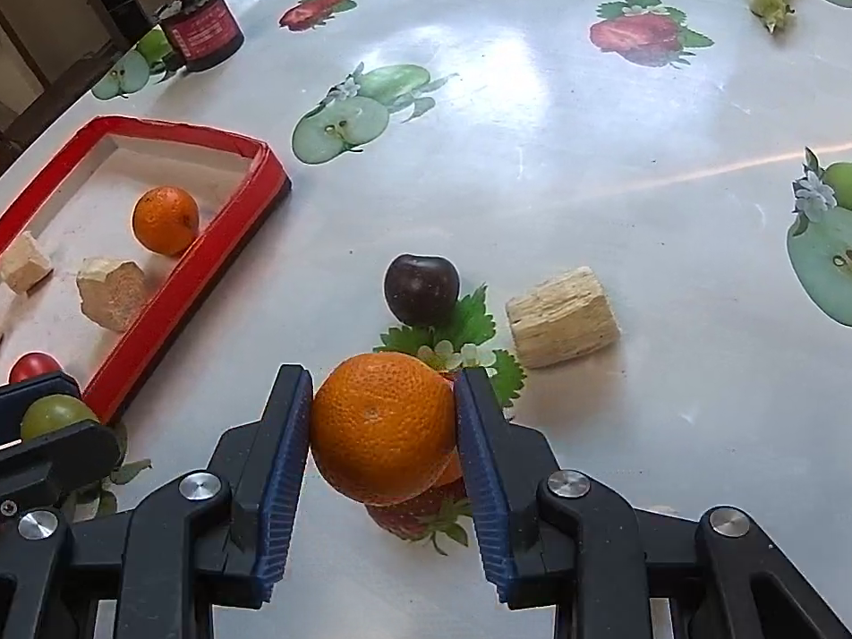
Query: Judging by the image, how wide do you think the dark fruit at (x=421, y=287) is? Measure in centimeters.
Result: Approximately 2.7 cm
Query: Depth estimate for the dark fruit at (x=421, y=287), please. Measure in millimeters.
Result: Approximately 197 mm
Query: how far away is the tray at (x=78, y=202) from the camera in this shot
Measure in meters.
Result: Approximately 0.358 m
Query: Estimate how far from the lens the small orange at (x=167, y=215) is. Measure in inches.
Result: Approximately 10.4 in
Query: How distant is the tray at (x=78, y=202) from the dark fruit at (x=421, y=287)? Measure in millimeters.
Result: Approximately 287 mm
